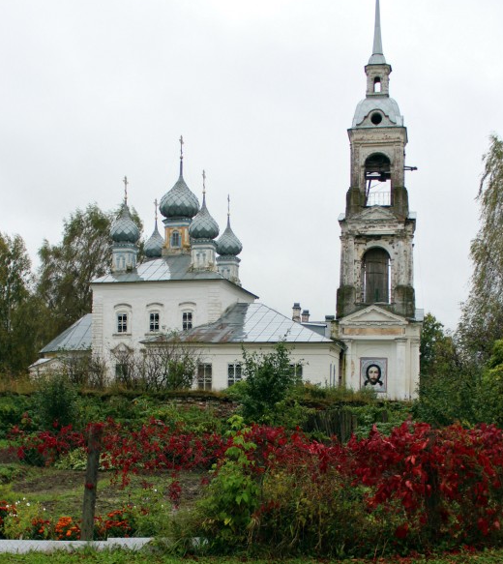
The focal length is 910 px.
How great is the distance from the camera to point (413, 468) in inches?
370

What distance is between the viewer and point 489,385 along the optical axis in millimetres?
19682

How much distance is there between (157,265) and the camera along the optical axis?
47176mm

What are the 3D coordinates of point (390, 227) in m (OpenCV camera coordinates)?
(6.17, -2.41, 40.69)

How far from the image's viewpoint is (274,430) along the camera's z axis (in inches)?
411

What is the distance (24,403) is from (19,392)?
1696 mm

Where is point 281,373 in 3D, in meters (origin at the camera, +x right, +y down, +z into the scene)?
(0.71, 2.14, 21.23)

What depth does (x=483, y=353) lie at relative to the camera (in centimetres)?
2874

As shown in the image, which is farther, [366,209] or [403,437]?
[366,209]

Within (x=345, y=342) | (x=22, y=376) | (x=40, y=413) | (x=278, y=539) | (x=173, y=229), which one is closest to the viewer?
(x=278, y=539)

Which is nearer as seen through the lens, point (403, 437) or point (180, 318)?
point (403, 437)

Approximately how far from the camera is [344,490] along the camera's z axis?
31.9 feet

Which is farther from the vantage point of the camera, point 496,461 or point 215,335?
point 215,335

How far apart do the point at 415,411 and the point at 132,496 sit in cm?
1056

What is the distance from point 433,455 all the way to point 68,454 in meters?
10.8

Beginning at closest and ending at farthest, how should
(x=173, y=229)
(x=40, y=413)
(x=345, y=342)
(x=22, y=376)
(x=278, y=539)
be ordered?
(x=278, y=539) < (x=40, y=413) < (x=22, y=376) < (x=345, y=342) < (x=173, y=229)

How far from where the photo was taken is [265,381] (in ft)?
69.1

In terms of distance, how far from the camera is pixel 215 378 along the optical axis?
39952 millimetres

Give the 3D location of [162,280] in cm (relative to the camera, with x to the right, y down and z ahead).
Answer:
(-445, -9, 4533)

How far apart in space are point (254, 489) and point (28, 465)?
978cm

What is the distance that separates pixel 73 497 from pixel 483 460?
254 inches

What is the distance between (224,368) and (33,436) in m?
21.1

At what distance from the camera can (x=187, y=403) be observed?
25658 mm
